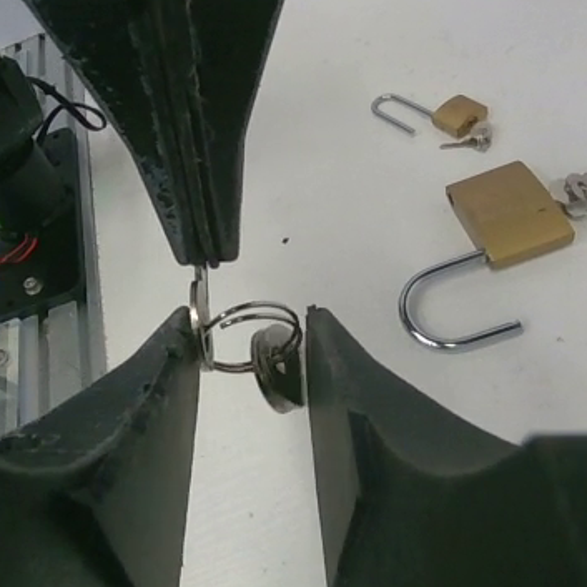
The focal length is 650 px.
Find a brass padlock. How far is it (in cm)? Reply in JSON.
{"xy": [514, 223], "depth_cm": 38.0}
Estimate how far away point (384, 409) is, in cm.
8.8
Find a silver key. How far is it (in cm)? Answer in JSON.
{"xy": [278, 373], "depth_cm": 14.3}
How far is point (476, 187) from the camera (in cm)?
40.5
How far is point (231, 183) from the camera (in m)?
0.127
